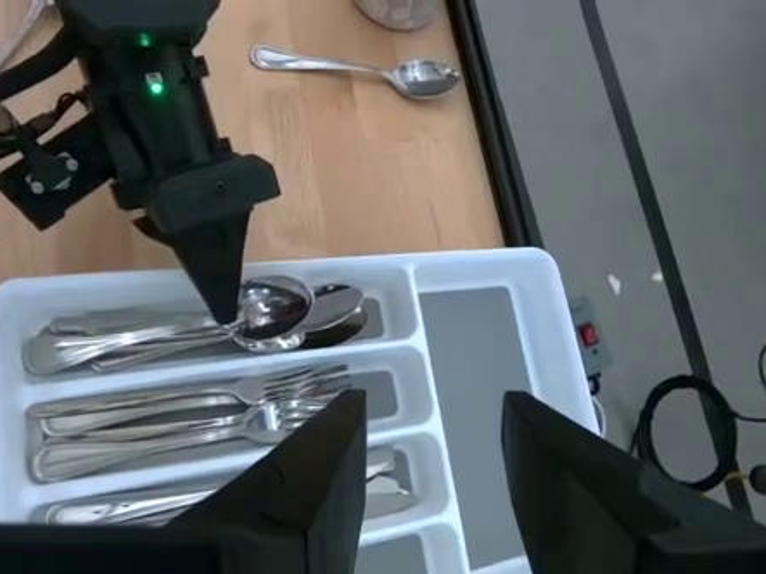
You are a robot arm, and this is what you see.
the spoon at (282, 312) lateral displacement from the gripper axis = left: 8.0 cm
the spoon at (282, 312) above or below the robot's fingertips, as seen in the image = above
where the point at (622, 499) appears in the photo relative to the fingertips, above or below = below
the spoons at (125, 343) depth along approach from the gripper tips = 23.3 cm
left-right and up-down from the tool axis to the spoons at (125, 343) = left: 17.7 cm; down: 8.7 cm
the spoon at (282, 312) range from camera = 38.1 cm
